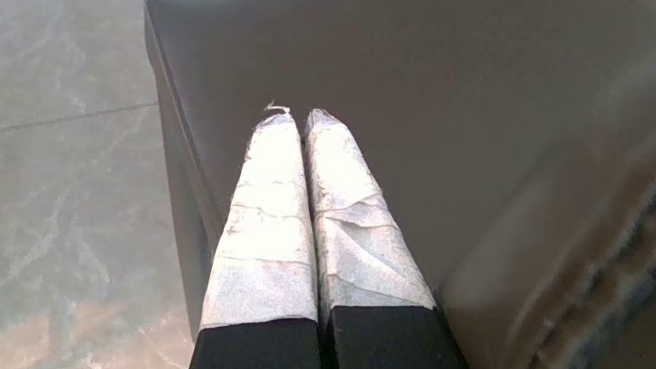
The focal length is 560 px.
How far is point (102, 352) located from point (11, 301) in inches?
7.23

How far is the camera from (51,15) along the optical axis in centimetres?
138.9

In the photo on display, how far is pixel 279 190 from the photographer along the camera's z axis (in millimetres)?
113

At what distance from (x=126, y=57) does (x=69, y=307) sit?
0.67 metres

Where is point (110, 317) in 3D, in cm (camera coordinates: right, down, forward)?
(-34.6, 21.3, 85.9)

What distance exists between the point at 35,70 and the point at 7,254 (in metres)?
0.53

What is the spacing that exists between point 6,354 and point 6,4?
3.421ft

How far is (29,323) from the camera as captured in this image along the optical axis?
834 millimetres

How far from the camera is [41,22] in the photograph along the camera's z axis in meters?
1.36

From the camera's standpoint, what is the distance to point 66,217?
97.6cm

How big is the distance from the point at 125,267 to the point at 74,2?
2.947 ft

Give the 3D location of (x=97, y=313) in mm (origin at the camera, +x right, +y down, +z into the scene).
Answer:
(-369, 208, 863)

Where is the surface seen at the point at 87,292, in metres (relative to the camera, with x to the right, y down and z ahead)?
(-0.396, 0.178, 0.883)

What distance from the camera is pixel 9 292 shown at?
2.833ft

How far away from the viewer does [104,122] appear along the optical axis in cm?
115.0

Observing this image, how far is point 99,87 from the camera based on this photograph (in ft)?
4.01

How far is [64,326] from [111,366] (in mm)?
106

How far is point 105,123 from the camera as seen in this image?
1150 millimetres
